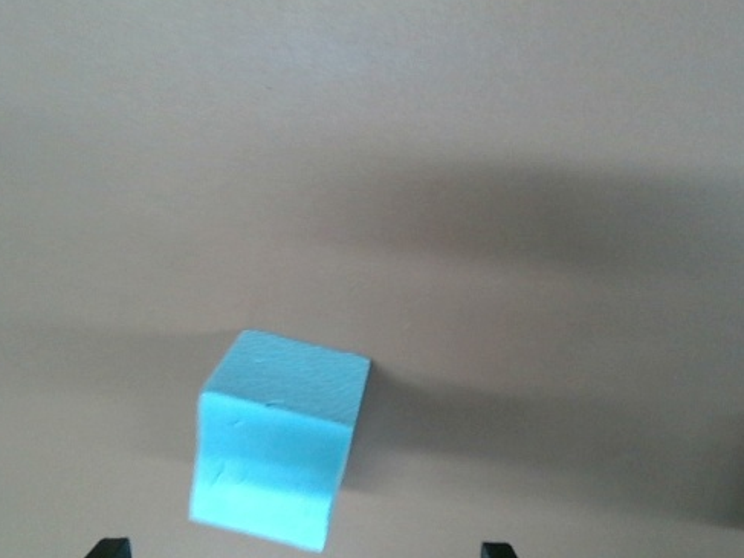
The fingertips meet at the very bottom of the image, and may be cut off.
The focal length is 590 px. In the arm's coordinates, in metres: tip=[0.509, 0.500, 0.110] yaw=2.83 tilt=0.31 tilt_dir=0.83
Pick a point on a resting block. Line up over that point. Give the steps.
Resting block: at (280, 399)
Spot straight below the gripper: (341, 435)
Offset right in the picture ≈ -0.024 m
Offset up in the picture ≈ 0.010 m
Picture right, in the arm's axes = (cos(yaw), sin(yaw)) = (cos(2.83), sin(2.83)) = (-0.952, 0.307)
Picture up, in the arm's axes = (-sin(yaw), cos(yaw)) = (-0.307, -0.952)
Move = offset right · picture right + offset up · picture up = -0.024 · (-0.952, 0.307) + 0.010 · (-0.307, -0.952) = (0.020, -0.017) m
Target = tip + move = (0.509, 0.500) + (0.020, -0.017) = (0.529, 0.483) m
Length of the move = √(0.020² + (-0.017)²) = 0.026 m
Lined up to begin with (within 0.02 m)? 0.026 ≥ 0.02, so no
